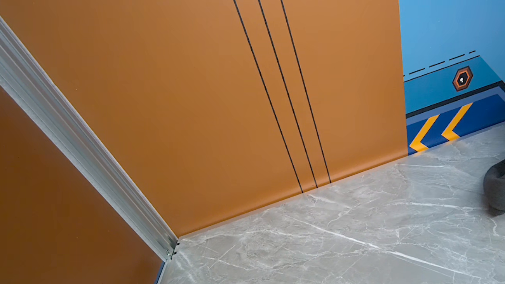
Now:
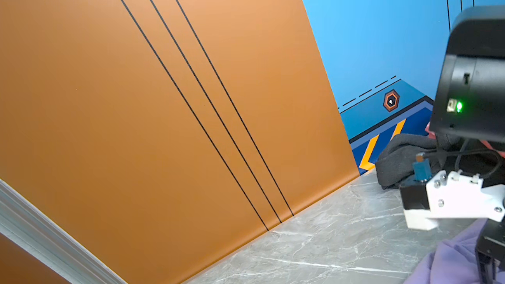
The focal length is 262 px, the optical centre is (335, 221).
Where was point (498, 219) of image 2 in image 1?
moved
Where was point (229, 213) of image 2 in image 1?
[268, 166]
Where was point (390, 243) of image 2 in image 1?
[436, 235]
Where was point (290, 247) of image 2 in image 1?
[325, 215]
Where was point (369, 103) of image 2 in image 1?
[438, 77]
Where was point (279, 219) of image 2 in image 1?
[316, 183]
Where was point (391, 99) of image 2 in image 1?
[462, 77]
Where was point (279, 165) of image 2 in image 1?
[328, 126]
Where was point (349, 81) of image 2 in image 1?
[423, 47]
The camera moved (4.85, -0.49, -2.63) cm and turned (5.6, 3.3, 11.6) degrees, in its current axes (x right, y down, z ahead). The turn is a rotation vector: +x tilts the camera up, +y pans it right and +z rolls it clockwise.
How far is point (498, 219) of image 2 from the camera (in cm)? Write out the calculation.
Same point in image 1: it moved, so can't triangulate
Depth by eye ≈ 20.6 cm
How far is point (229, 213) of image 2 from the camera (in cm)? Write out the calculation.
Same point in image 1: (268, 166)
Lens distortion: small
Without the rotation = (268, 166) rotated by (-5.6, -3.3, -11.6) degrees = (246, 207)
Shift in x = 246 − 229 = 17 px
Pixels from centre = 246 − 335 = -89 px
Depth = (focal length × move right − pixels from centre × move ahead) ÷ shift = (262 × 4.85 − (-89) × (-2.63)) ÷ 17 = (1270.7 − 234.07) ÷ 17 = 1036.63 ÷ 17 = 61.0 cm
